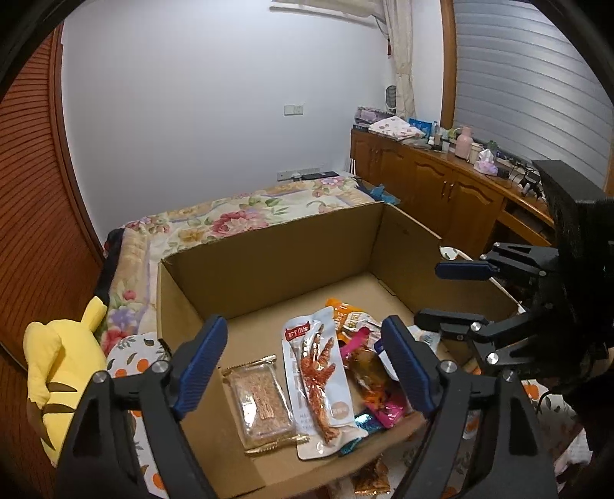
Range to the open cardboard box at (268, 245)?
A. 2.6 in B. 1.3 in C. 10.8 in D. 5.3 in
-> C
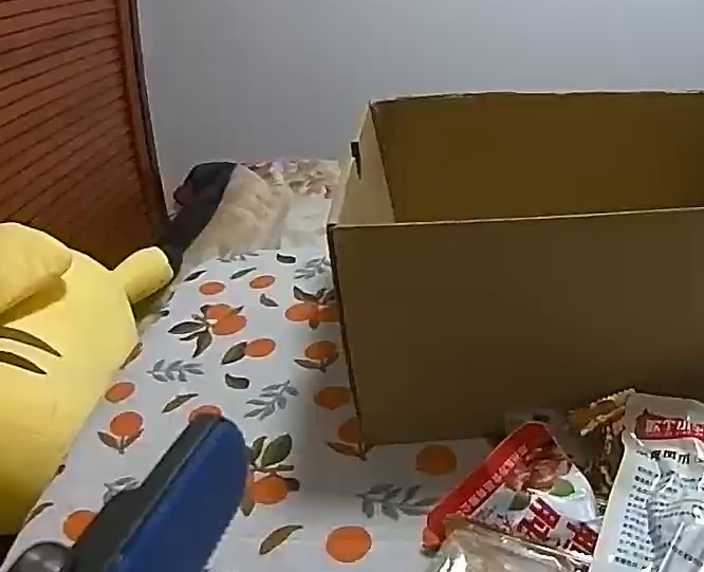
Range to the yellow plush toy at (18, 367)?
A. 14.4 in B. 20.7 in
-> B
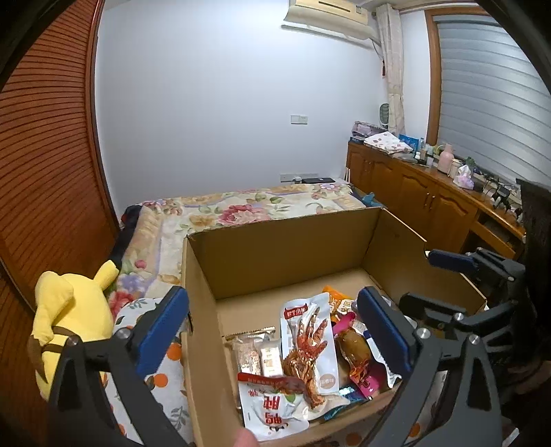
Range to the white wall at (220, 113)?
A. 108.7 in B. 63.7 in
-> B
